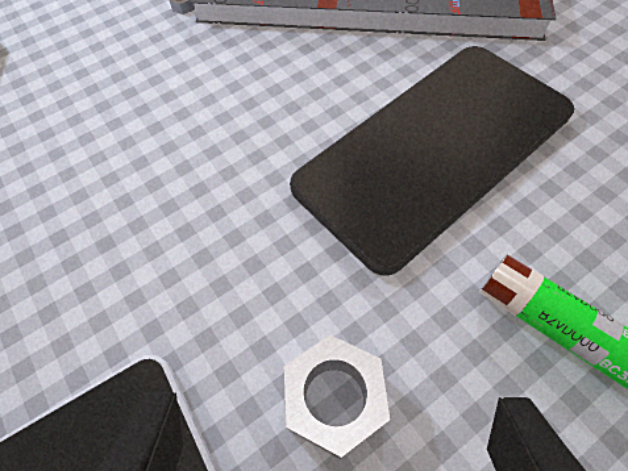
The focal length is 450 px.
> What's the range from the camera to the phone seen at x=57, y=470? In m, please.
0.173 m.
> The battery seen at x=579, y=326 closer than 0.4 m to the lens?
Yes.
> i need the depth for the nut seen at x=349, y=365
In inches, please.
7.1 in.
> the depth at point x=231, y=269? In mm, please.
220 mm.
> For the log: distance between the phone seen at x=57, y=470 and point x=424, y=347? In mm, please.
157 mm.
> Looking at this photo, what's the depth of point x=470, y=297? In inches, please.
8.3 in.
